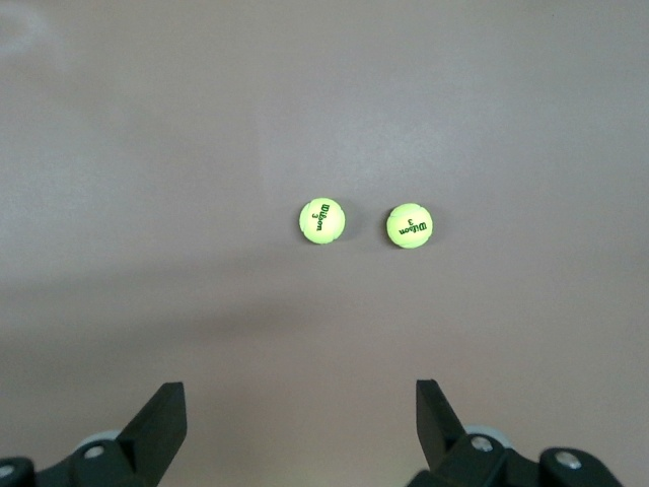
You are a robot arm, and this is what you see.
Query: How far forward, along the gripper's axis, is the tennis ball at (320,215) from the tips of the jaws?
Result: 41.4cm.
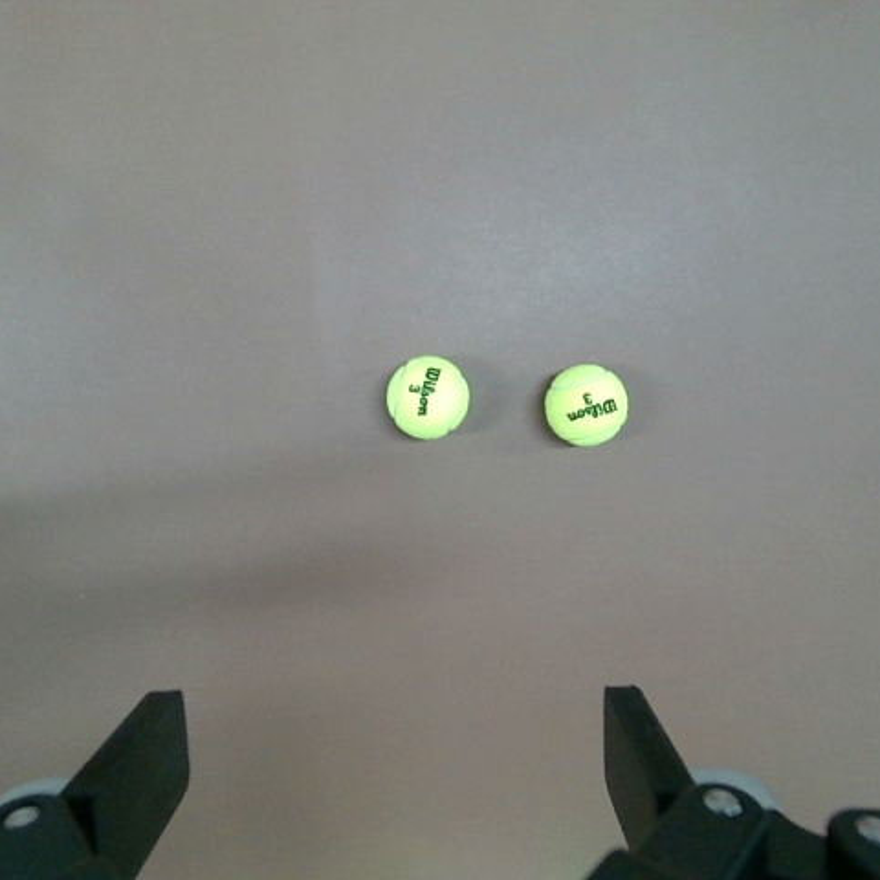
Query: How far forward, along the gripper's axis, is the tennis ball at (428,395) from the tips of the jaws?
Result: 41.2cm.
